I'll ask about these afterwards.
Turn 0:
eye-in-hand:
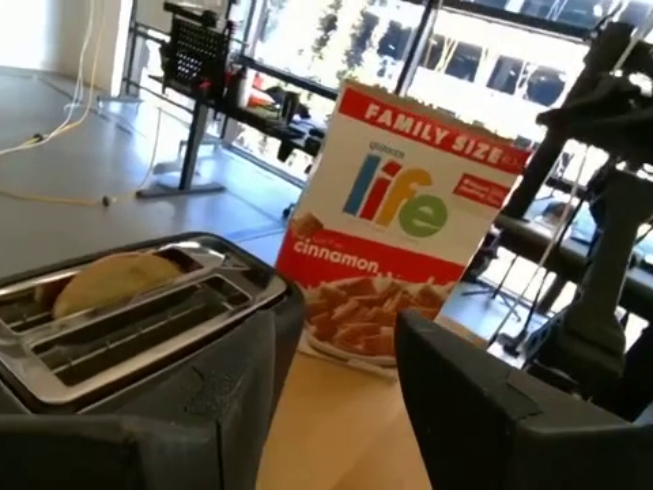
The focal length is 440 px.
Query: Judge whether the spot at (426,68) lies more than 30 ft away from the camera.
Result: No
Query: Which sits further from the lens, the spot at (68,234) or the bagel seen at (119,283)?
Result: The spot at (68,234)
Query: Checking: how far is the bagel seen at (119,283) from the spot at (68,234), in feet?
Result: 7.1 ft
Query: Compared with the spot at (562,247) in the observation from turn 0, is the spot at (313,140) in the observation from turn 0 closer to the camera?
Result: No
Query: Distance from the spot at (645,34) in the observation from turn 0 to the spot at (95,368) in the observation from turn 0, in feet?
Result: 3.2 ft
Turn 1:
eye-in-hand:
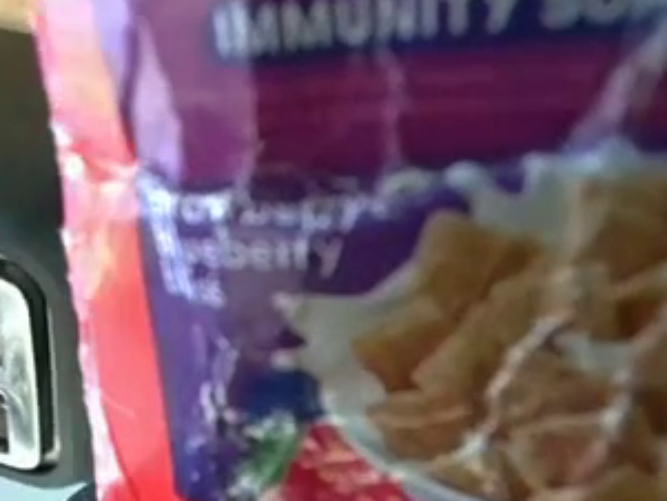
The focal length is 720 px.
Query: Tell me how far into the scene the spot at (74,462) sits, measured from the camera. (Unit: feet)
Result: 0.9 ft
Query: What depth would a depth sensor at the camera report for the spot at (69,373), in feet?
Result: 0.8 ft
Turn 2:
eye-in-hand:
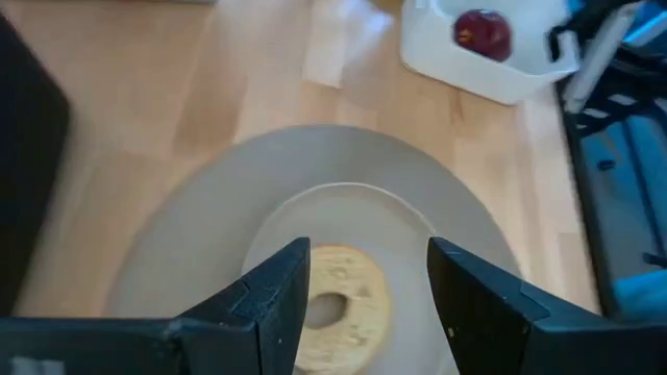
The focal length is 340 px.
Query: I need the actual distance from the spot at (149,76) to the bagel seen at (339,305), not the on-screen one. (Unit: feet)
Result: 0.9 ft
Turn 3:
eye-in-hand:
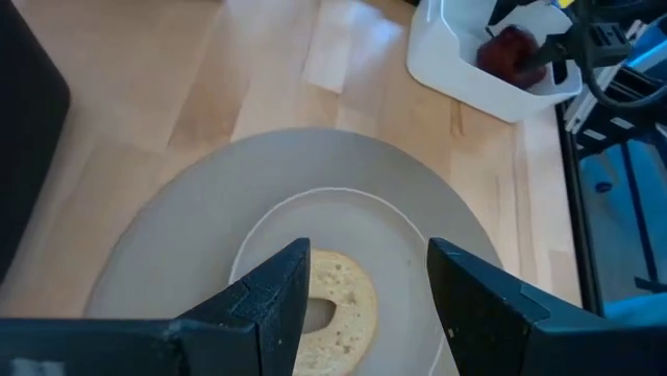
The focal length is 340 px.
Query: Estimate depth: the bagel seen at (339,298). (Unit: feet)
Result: 0.9 ft
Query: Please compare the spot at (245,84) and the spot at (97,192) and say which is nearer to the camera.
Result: The spot at (97,192)
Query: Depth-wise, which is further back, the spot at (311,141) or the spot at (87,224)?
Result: The spot at (311,141)
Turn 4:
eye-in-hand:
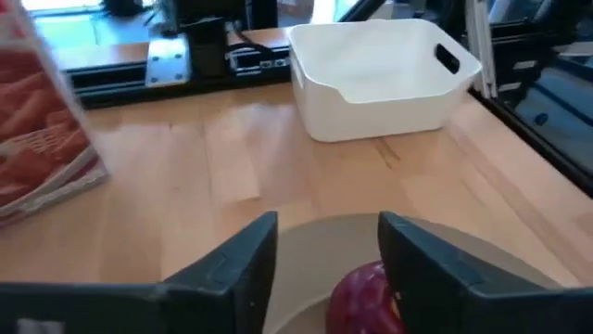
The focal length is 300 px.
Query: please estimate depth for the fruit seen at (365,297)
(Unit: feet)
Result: 0.5 ft
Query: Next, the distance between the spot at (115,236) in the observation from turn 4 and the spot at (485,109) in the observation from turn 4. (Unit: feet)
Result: 1.5 ft
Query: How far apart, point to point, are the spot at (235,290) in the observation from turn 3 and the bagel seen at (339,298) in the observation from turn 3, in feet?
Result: 0.7 ft
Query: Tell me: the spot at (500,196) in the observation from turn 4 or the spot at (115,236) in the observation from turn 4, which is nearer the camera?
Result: The spot at (115,236) in the observation from turn 4
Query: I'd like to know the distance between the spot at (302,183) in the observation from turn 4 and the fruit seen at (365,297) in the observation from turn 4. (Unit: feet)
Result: 0.6 ft
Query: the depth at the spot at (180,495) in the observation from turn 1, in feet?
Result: 0.2 ft
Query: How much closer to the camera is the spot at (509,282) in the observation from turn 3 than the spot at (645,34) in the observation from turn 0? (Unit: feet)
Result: 2.3 ft
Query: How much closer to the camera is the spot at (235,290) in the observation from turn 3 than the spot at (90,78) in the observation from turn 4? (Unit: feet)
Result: 1.1 ft
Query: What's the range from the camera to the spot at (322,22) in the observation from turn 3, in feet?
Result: 1.3 ft
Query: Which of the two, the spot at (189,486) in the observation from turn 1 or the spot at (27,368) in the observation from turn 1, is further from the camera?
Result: The spot at (27,368) in the observation from turn 1
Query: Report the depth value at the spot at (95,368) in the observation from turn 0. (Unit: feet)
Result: 0.7 ft
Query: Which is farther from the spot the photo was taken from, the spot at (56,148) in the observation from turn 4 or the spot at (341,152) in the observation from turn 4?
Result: The spot at (341,152) in the observation from turn 4
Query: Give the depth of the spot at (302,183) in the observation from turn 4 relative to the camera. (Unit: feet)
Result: 1.0 ft
